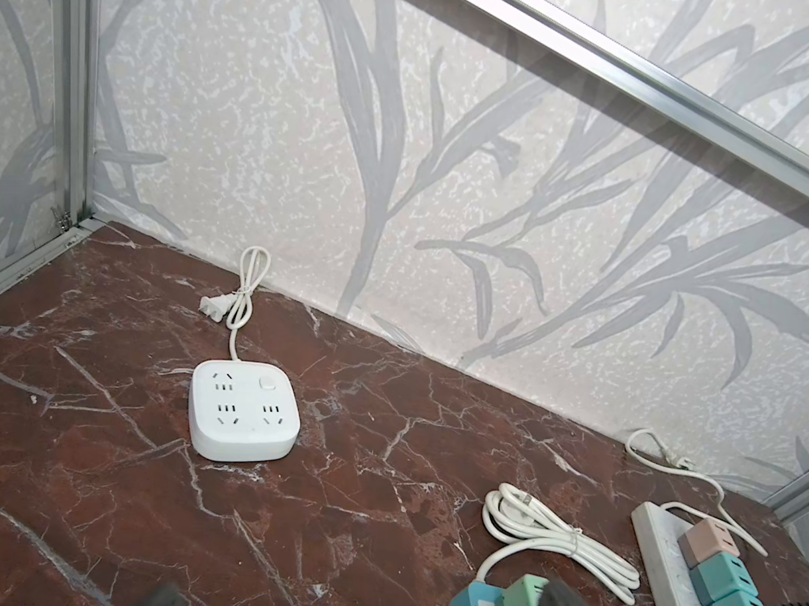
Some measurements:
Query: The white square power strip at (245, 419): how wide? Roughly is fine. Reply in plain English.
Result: To fit around the white square power strip at (245, 419), the fingers should spread 10 cm.
